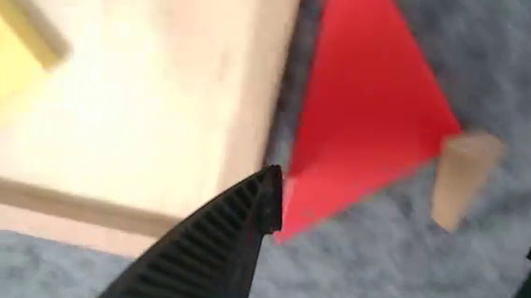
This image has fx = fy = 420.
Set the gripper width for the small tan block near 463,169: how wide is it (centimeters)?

1.7 centimeters.

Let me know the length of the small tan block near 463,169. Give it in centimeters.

3.3 centimeters.

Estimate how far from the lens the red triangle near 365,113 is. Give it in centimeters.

12.8 centimeters.

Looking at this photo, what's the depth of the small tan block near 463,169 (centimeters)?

13.2 centimeters.

